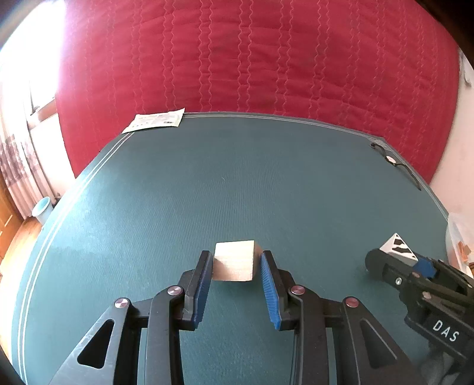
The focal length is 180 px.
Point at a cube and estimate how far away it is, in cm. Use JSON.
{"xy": [233, 261], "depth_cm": 12.2}
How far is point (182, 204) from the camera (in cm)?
19.6
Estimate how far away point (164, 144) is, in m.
0.300
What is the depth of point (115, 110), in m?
0.412
